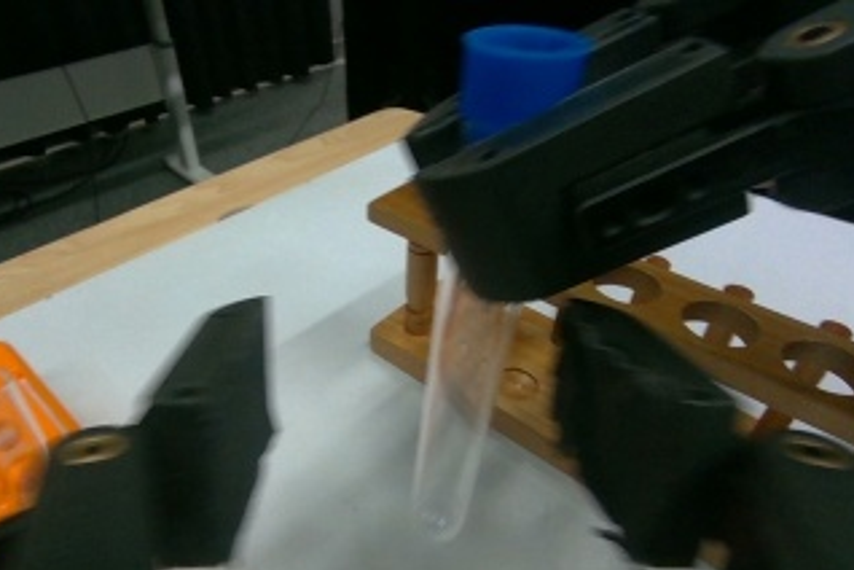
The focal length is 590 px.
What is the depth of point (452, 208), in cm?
8.0
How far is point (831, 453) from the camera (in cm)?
6.7
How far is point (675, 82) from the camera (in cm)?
6.7
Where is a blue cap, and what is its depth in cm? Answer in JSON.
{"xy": [525, 60], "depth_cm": 7.3}
